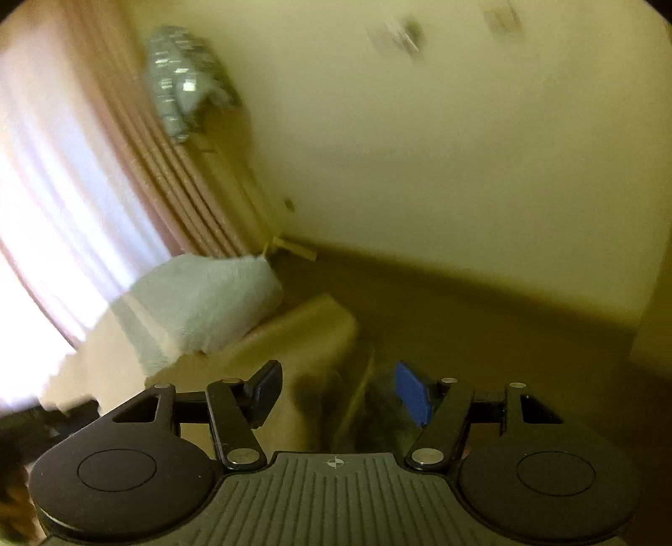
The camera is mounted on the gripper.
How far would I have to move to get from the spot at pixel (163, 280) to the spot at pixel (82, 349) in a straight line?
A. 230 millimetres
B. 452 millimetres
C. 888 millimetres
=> B
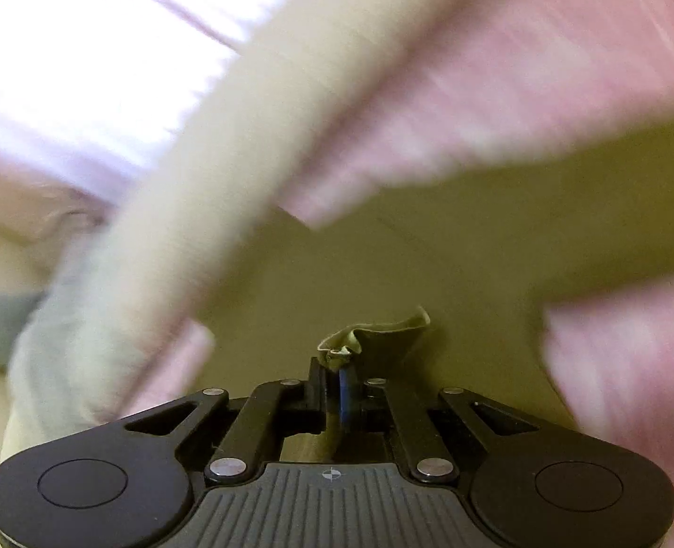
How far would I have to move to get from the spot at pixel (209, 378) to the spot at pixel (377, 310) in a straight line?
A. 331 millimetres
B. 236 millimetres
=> B
